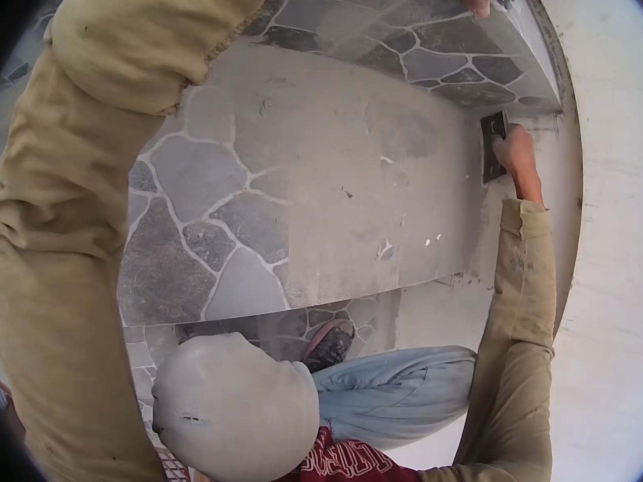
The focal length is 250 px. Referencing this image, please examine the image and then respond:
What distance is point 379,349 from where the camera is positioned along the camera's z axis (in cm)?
70.2

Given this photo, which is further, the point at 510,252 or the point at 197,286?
the point at 510,252

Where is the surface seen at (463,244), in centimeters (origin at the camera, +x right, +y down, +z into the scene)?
(31.0, 0.8, 48.0)

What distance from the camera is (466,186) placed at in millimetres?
449

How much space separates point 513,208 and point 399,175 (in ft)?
0.615

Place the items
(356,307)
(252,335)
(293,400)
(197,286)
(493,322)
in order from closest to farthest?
1. (293,400)
2. (197,286)
3. (493,322)
4. (252,335)
5. (356,307)

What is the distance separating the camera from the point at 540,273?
0.243 meters

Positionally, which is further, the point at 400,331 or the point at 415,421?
the point at 400,331

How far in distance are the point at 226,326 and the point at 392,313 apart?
0.475m

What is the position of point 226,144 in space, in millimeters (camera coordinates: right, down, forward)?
(-106, -105, 244)

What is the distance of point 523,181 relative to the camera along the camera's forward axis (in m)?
0.268

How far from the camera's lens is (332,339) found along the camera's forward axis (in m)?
0.584

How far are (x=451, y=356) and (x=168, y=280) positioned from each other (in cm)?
41.5

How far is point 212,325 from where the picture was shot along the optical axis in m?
0.452

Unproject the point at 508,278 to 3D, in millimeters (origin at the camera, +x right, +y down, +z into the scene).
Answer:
(272, 56, 285)

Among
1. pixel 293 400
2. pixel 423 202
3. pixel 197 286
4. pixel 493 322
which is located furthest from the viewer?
pixel 423 202

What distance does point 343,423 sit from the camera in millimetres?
330

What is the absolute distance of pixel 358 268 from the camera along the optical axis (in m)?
0.350

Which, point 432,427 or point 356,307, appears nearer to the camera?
point 432,427

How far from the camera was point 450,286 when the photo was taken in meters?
0.523

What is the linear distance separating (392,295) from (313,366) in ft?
1.026

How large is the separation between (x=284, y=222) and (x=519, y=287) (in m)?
0.335

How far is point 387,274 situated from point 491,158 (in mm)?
310
